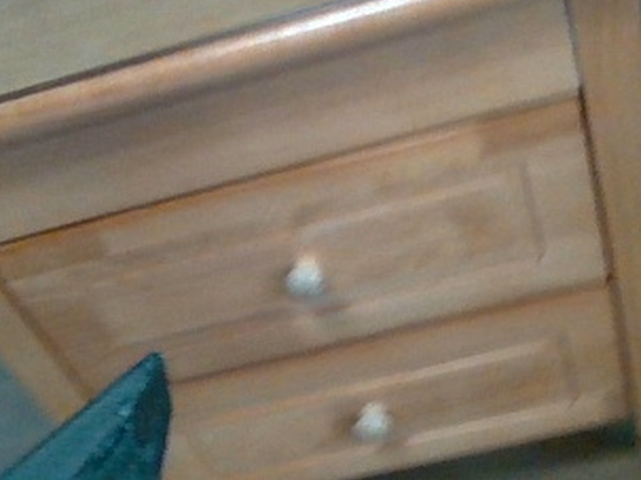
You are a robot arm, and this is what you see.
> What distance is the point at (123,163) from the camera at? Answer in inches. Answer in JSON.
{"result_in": 19.4}
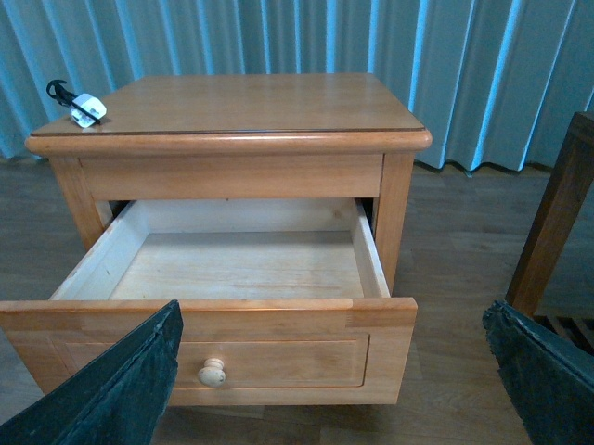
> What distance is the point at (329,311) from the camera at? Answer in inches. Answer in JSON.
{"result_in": 12.4}
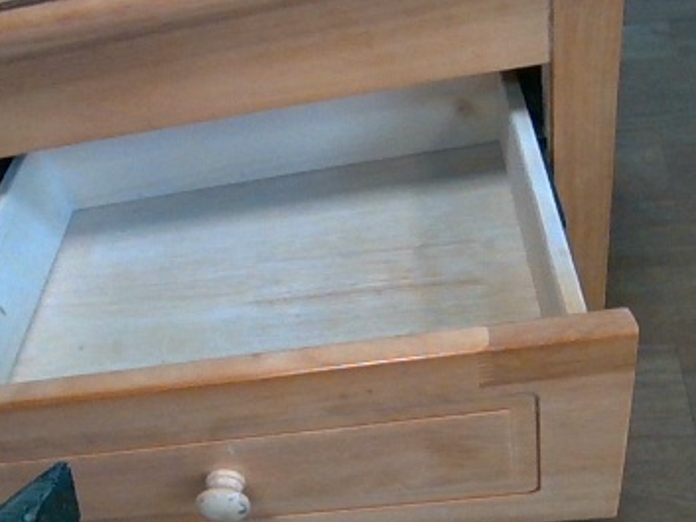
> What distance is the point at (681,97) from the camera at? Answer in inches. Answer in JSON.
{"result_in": 41.9}
